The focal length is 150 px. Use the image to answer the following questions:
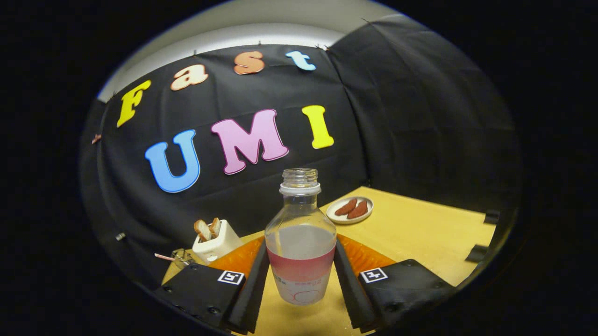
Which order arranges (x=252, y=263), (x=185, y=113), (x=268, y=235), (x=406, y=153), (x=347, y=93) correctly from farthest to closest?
(x=347, y=93) > (x=406, y=153) > (x=185, y=113) > (x=268, y=235) > (x=252, y=263)

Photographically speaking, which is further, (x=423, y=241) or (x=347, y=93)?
(x=347, y=93)

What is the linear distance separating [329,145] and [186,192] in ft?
2.701

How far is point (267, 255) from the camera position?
0.116 metres

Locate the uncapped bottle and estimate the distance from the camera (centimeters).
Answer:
(300, 233), 10.3 centimeters

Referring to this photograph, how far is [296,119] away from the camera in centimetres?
78.8

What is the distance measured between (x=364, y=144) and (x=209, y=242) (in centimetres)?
109.0

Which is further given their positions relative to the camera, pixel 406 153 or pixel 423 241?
pixel 406 153

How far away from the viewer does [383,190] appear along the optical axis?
1014 mm

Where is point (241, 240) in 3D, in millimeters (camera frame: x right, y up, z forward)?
(-277, -340, 589)

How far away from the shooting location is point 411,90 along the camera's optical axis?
591 millimetres

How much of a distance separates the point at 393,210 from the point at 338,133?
62.8 centimetres

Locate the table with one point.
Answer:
(420, 233)

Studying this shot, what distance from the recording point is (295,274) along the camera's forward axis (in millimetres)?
100

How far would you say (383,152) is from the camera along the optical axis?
36.64 inches

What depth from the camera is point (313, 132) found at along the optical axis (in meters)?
0.837

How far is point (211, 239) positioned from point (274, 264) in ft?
1.232

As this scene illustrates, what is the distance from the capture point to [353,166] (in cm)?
98.5

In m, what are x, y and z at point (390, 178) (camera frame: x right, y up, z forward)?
(0.604, -0.031, 0.946)
